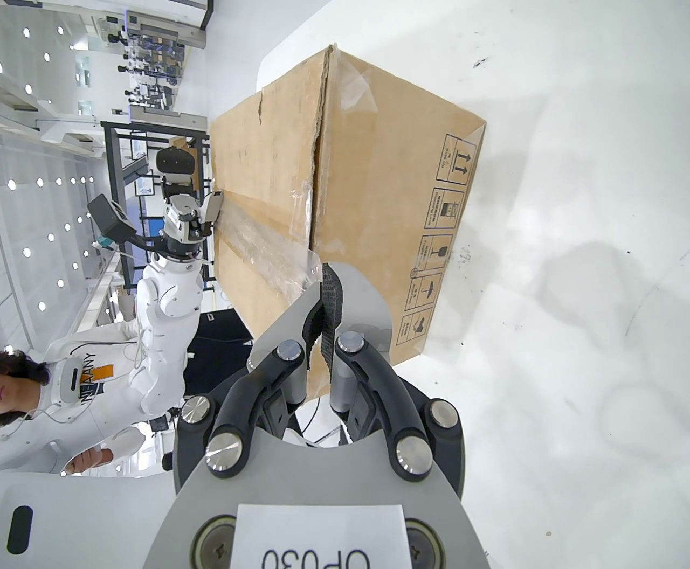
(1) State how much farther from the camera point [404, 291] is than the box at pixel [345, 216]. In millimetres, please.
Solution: 61
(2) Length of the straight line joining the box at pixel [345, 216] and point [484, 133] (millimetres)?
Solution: 154
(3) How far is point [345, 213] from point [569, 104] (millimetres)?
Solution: 174
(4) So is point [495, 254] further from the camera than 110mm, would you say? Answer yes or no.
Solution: Yes.
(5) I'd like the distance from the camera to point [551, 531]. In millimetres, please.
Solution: 192
